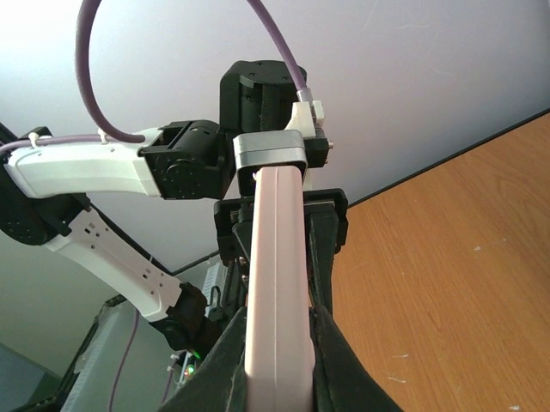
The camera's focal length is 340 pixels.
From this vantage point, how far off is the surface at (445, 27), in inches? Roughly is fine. Approx. 23 in.
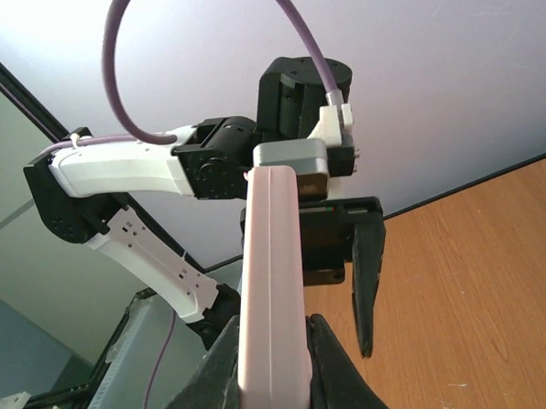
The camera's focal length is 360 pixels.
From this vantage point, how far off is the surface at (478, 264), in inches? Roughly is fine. Approx. 20 in.
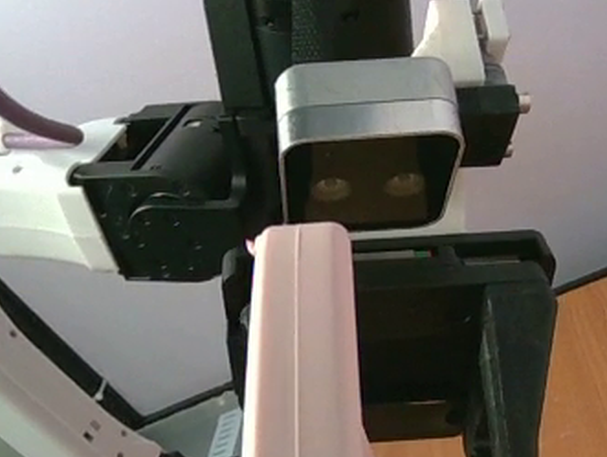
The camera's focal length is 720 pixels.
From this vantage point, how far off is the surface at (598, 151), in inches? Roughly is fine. Approx. 27 in.
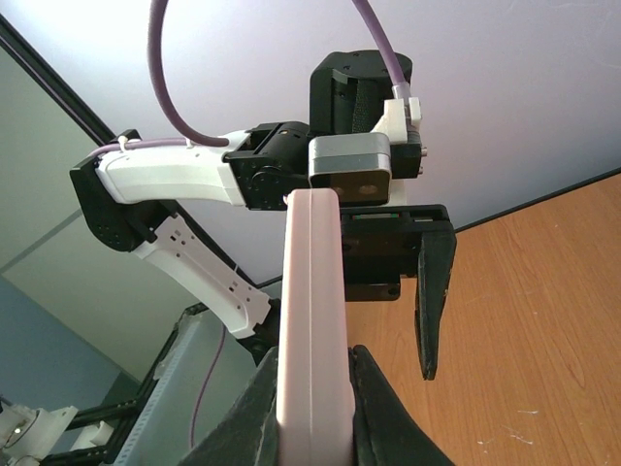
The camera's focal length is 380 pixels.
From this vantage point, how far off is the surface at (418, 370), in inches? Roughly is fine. Approx. 20 in.
